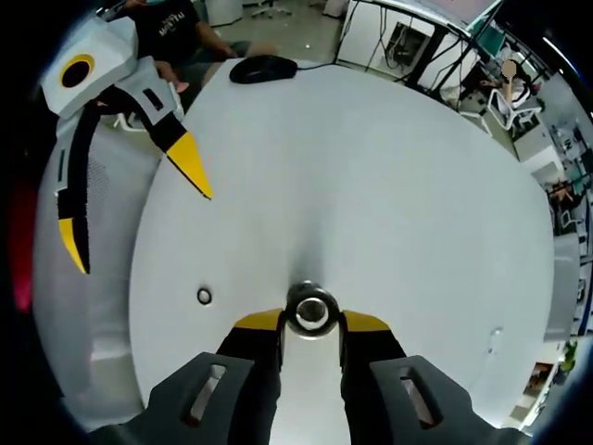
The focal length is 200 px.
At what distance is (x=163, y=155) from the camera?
0.688ft

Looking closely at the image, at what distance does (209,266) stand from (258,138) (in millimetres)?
159

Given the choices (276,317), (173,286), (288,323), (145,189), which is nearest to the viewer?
(276,317)

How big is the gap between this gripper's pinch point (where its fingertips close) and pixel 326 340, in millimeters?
77

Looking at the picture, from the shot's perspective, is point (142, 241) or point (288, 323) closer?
point (288, 323)

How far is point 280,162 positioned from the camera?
21.5 cm

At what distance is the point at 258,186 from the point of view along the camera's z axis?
0.678 feet

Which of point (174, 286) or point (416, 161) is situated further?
point (416, 161)

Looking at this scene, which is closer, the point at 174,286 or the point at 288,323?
the point at 288,323

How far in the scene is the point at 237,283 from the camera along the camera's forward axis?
0.184 meters

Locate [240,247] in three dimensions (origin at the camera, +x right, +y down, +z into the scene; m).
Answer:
(-0.065, 0.021, 0.192)

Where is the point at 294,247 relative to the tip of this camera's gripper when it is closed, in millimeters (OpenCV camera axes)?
(-14, -40, 70)

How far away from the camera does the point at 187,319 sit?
17.0 cm

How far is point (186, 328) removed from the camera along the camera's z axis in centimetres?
16.7

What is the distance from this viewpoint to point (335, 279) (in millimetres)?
191

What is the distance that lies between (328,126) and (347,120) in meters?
0.032

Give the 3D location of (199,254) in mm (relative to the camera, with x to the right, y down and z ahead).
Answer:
(-111, 30, 187)

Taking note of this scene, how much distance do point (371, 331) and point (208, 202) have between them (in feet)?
0.649

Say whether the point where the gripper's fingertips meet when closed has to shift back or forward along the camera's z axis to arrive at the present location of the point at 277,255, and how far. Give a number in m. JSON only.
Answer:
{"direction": "forward", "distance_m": 0.067}

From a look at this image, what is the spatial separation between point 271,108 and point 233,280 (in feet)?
0.735

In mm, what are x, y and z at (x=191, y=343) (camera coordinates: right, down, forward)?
(-125, 130, 164)

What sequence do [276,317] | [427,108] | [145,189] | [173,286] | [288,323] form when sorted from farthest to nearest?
[427,108] → [145,189] → [173,286] → [288,323] → [276,317]

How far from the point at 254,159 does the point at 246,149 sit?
0.019 meters

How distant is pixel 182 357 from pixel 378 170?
32.7cm

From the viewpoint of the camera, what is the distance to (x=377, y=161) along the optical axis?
224 mm

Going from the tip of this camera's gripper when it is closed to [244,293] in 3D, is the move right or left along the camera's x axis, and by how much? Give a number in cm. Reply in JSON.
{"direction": "left", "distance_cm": 6.4}

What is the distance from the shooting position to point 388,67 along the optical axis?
3.839 feet
